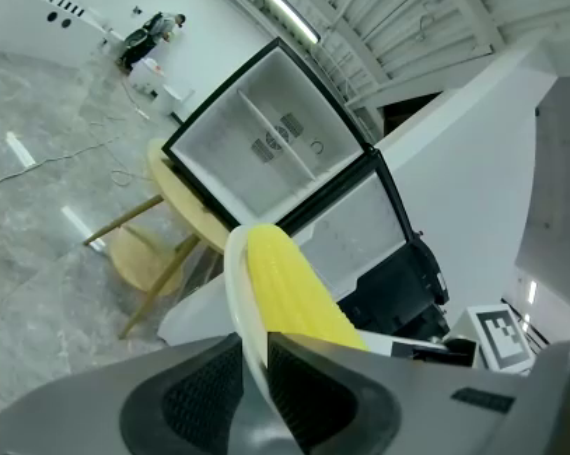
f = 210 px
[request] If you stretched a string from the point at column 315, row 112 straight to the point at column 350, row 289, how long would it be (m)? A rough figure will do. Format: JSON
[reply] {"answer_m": 0.64}
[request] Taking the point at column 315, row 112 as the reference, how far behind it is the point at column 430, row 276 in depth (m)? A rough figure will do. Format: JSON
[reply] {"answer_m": 0.41}
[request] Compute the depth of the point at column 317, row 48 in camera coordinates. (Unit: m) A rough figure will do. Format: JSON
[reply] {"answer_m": 3.02}
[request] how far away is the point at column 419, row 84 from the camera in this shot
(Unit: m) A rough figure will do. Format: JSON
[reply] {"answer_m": 1.87}
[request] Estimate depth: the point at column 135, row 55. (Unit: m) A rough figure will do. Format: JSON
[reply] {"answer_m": 2.59}
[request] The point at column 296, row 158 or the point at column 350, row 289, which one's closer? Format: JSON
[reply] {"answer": "point at column 296, row 158"}
